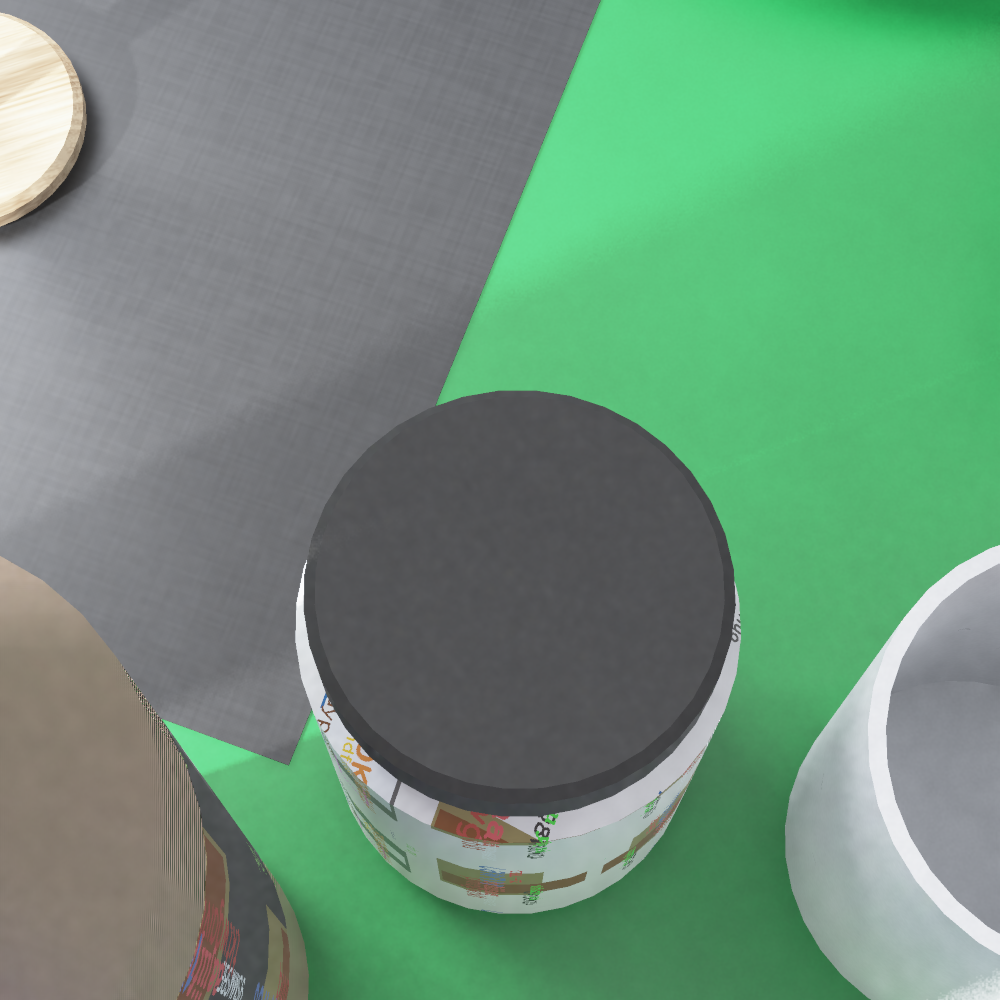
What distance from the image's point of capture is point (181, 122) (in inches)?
18.29

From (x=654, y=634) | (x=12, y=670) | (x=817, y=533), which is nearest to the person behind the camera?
(x=12, y=670)

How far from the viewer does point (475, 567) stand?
308 mm

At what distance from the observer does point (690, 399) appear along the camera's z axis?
0.441 m

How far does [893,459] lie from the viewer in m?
0.436

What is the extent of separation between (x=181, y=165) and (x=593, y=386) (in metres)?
0.114

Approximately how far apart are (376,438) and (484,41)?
0.355 feet

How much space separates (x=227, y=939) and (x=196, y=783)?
0.088 feet

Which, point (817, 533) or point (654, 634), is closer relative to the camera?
point (654, 634)

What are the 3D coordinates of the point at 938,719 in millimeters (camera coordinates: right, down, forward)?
(94, 47, 412)

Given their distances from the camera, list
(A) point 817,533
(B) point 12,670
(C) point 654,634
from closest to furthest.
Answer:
(B) point 12,670, (C) point 654,634, (A) point 817,533

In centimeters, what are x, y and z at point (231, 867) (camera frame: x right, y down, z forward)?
(-4.0, 5.5, 28.4)

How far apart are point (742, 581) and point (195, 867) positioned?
20.5 cm

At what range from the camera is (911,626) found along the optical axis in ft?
1.060

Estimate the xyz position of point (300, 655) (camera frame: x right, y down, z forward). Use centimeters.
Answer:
(-3.4, 2.6, 32.4)

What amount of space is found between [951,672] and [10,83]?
25.9 cm

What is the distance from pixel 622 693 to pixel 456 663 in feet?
0.087

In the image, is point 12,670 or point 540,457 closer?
point 12,670

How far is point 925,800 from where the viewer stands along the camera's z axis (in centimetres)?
40.6

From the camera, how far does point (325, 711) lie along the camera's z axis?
1.046ft

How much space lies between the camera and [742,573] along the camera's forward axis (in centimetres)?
42.7

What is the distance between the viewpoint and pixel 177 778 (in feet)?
0.790
